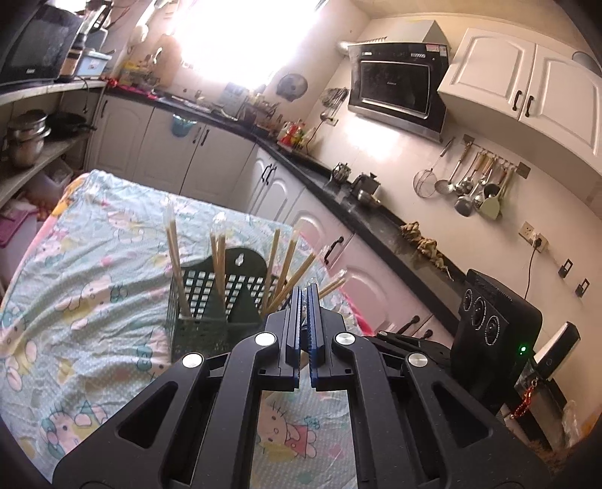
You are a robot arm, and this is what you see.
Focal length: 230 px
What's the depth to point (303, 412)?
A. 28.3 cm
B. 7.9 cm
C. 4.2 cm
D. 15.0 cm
A
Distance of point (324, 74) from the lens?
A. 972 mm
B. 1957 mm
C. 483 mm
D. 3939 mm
B
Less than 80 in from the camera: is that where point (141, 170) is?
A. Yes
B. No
A
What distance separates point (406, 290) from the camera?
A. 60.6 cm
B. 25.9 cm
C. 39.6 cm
A
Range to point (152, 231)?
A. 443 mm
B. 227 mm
A
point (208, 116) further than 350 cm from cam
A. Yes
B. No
B
